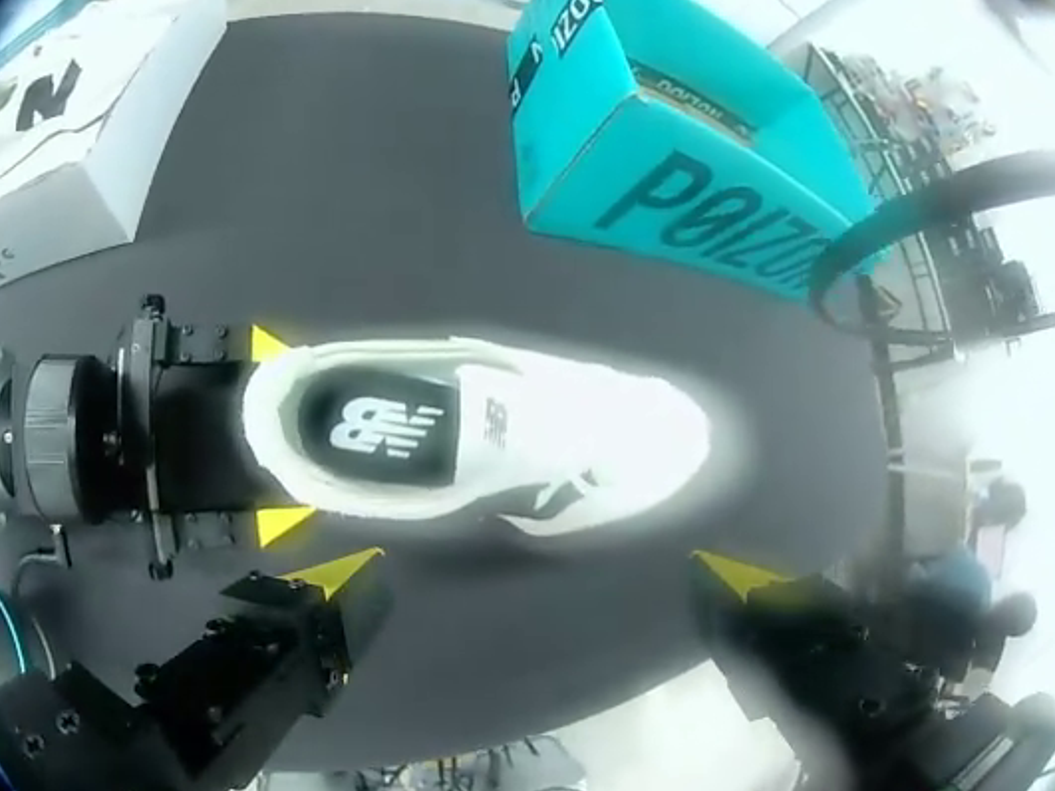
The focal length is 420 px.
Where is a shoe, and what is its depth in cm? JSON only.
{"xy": [440, 426], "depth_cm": 22.9}
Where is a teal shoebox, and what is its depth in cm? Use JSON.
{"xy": [668, 142], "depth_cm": 21.0}
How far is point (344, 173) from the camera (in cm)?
25.8
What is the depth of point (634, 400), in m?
0.23
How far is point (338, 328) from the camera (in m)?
0.25
